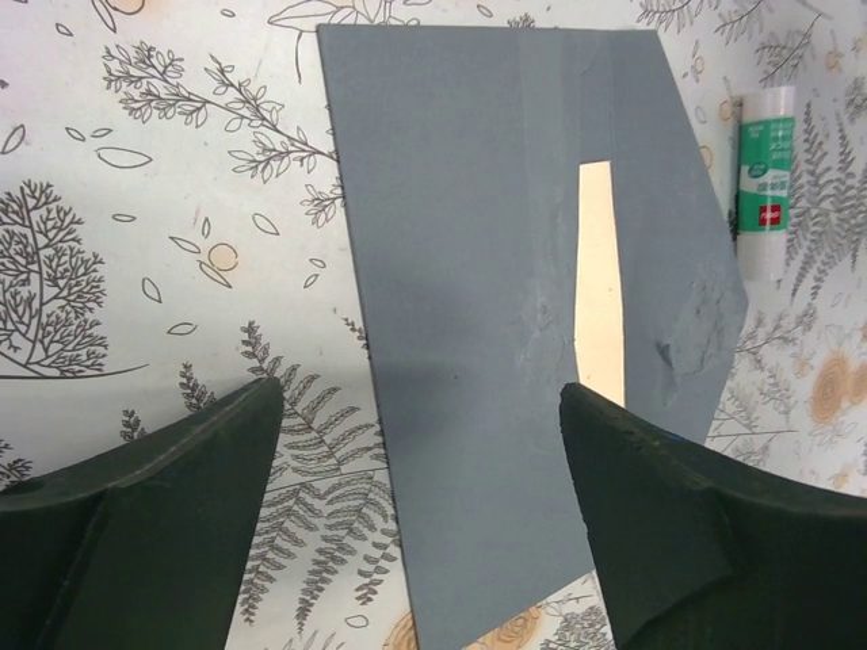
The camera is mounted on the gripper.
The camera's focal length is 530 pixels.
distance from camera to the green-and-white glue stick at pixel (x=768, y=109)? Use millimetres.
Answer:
222 millimetres
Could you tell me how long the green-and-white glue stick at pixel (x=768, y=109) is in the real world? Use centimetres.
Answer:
8.0 centimetres
